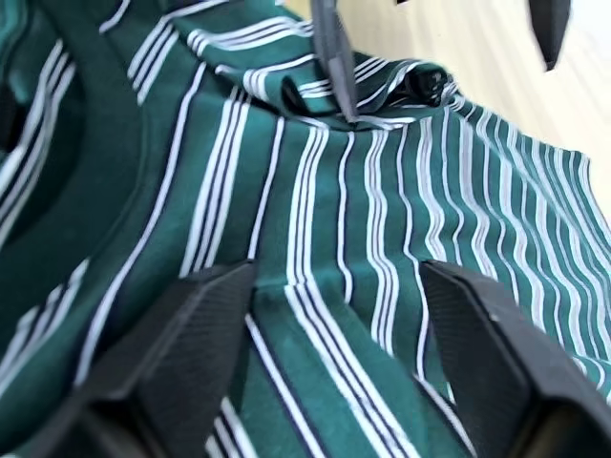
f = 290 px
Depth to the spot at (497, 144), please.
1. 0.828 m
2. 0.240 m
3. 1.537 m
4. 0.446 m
2
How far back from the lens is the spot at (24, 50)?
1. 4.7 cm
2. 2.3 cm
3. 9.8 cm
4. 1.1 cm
3
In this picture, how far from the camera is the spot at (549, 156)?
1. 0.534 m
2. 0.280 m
2
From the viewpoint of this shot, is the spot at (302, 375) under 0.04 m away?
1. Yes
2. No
2
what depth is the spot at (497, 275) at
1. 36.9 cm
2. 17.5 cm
2
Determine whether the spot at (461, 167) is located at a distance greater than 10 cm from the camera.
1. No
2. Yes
2
